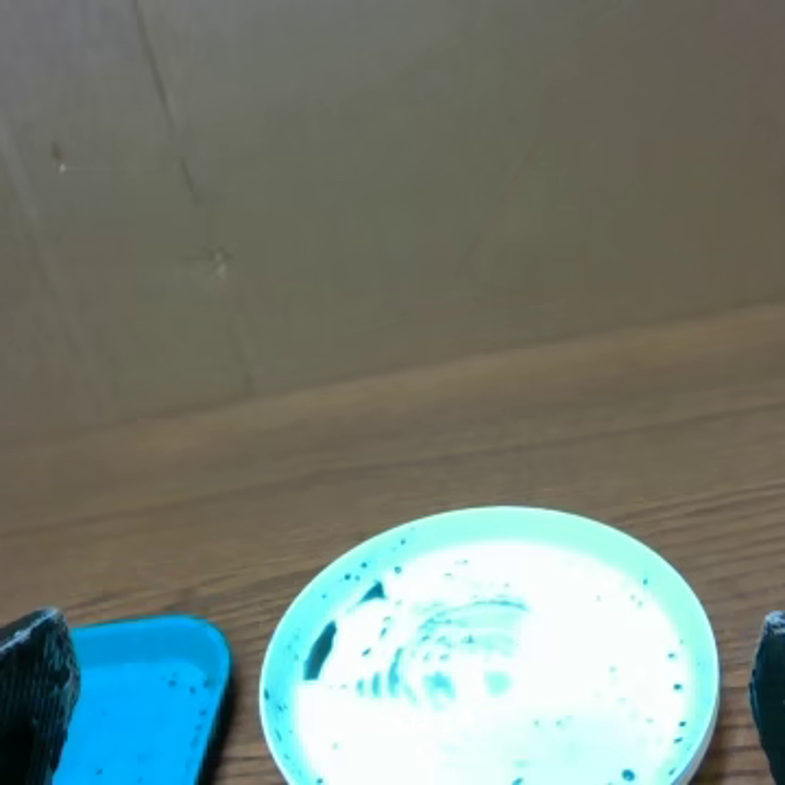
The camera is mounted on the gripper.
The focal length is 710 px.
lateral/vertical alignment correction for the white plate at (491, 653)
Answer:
Right: 0.035 meters, then down: 0.165 meters.
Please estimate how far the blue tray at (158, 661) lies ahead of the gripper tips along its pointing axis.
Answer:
0.198 meters.
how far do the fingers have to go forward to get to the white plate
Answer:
0.165 meters.
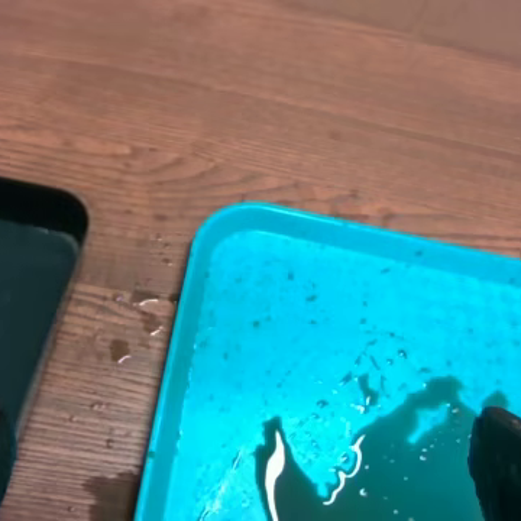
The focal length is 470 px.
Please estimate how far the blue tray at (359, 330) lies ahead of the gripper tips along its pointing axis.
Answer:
0.190 meters.
